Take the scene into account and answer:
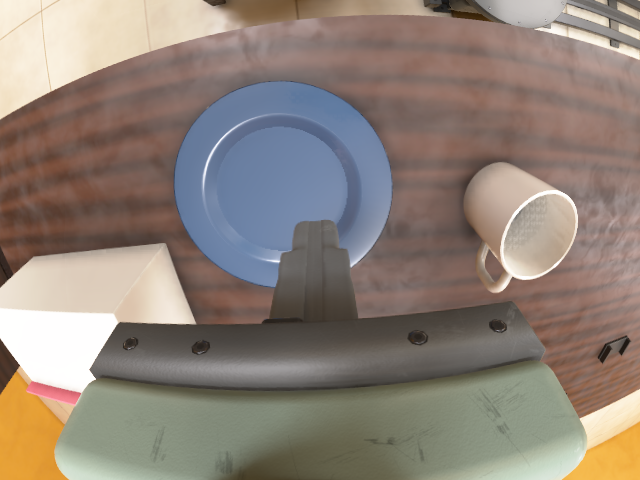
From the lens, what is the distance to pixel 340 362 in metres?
0.065

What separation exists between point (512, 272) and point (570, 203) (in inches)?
3.30

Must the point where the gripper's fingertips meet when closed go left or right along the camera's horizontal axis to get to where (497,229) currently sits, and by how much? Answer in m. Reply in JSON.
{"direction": "right", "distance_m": 0.154}

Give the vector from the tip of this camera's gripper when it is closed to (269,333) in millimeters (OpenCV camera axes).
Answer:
(-10, 23, -90)

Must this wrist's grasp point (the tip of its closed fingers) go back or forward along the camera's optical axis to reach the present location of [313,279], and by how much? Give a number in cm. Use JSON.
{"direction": "back", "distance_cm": 4.9}

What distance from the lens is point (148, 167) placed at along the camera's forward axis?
0.308 m

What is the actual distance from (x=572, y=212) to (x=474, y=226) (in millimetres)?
104

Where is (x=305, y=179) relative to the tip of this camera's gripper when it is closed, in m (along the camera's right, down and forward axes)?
(-0.012, -0.058, 0.150)

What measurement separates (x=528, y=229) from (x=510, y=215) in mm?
104

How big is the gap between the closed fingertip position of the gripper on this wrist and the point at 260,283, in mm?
213

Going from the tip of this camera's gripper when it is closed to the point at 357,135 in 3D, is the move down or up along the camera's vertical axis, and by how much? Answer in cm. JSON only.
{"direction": "up", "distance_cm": 9.4}

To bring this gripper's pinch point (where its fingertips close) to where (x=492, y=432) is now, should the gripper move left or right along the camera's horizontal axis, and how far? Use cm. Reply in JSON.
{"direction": "right", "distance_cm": 3.2}

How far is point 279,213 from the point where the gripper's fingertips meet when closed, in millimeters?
174

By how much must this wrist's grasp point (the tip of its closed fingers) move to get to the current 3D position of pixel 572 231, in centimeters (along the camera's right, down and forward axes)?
(24.1, -0.7, 7.9)

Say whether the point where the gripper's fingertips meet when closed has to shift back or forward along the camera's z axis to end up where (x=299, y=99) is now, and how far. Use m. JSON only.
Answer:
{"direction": "forward", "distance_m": 0.104}

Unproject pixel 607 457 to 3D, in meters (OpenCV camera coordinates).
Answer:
(4.212, 3.187, 2.636)

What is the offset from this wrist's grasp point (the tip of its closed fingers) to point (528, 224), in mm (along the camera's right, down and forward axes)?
(234, -16, 148)

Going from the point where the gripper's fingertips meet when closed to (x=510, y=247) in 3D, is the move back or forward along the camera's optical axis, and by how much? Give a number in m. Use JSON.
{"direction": "forward", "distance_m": 0.145}

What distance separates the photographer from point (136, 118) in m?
0.283

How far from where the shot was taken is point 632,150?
28.7 cm
